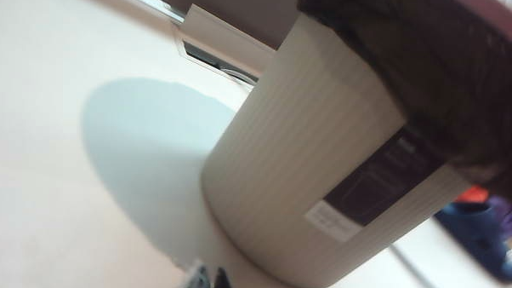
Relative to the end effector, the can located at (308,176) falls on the right.
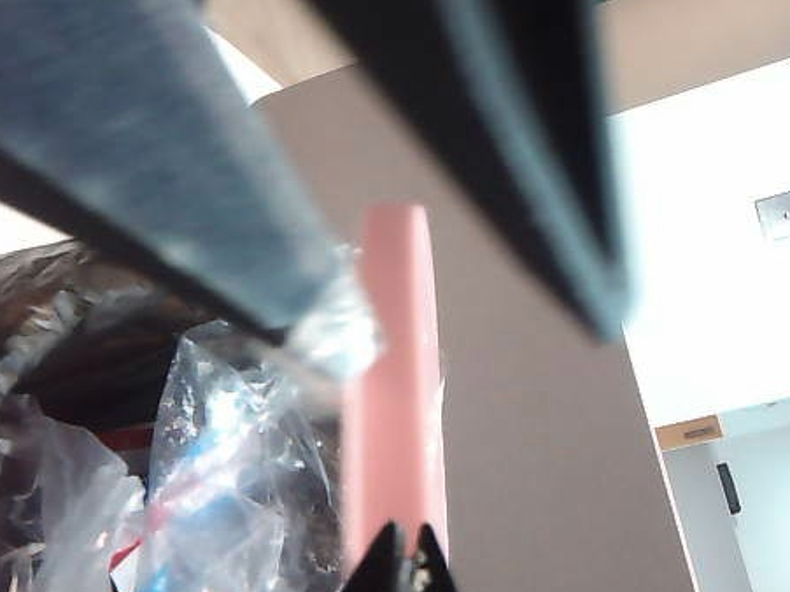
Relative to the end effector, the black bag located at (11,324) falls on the left.
